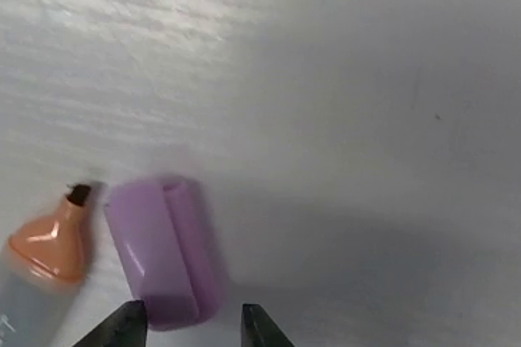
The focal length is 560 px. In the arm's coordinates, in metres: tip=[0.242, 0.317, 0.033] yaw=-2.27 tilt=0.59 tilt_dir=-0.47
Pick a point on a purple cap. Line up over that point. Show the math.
Purple cap: pixel (157, 220)
Spot straight below the gripper: (191, 315)
Error right in the picture ≈ -0.008 m
Error up in the picture ≈ 0.026 m
Picture right, in the arm's axes = (cos(yaw), sin(yaw)) = (cos(-2.27), sin(-2.27)) = (-0.644, -0.765)
Picture up, in the arm's axes = (-sin(yaw), cos(yaw)) = (0.765, -0.644)
Move = error right * picture right + error up * picture up = -0.008 * (-0.644, -0.765) + 0.026 * (0.765, -0.644) = (0.025, -0.011) m
Target = tip + move = (0.242, 0.317) + (0.025, -0.011) = (0.267, 0.306) m
Distance to move = sqrt(0.025^2 + (-0.011)^2) = 0.027 m
Lined up before moving (within 0.02 m)? 0.027 >= 0.02, so no
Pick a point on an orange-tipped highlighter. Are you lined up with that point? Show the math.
Orange-tipped highlighter: pixel (39, 272)
Spot straight below the gripper: (191, 315)
Error right in the picture ≈ -0.044 m
Error up in the picture ≈ 0.009 m
Picture right, in the arm's axes = (cos(yaw), sin(yaw)) = (cos(-2.27), sin(-2.27)) = (-0.644, -0.765)
Picture up, in the arm's axes = (-sin(yaw), cos(yaw)) = (0.765, -0.644)
Move = error right * picture right + error up * picture up = -0.044 * (-0.644, -0.765) + 0.009 * (0.765, -0.644) = (0.035, 0.028) m
Target = tip + move = (0.242, 0.317) + (0.035, 0.028) = (0.277, 0.345) m
Distance to move = sqrt(0.035^2 + 0.028^2) = 0.045 m
Lined up (within 0.02 m)? 0.045 >= 0.02, so no
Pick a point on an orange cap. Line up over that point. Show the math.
Orange cap: pixel (49, 246)
Spot straight below the gripper: (191, 315)
Error right in the picture ≈ -0.041 m
Error up in the picture ≈ 0.016 m
Picture right, in the arm's axes = (cos(yaw), sin(yaw)) = (cos(-2.27), sin(-2.27)) = (-0.644, -0.765)
Picture up, in the arm's axes = (-sin(yaw), cos(yaw)) = (0.765, -0.644)
Move = error right * picture right + error up * picture up = -0.041 * (-0.644, -0.765) + 0.016 * (0.765, -0.644) = (0.039, 0.021) m
Target = tip + move = (0.242, 0.317) + (0.039, 0.021) = (0.281, 0.338) m
Distance to move = sqrt(0.039^2 + 0.021^2) = 0.044 m
Lined up before moving (within 0.02 m)? 0.044 >= 0.02, so no
